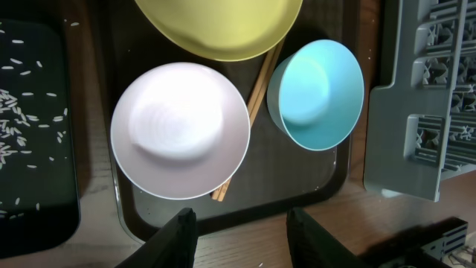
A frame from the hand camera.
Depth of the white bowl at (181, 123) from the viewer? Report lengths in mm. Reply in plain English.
248 mm.
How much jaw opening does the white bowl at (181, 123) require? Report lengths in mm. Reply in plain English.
Somewhere near 118 mm.
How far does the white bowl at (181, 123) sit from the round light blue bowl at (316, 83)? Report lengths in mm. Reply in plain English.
That's roughly 179 mm.
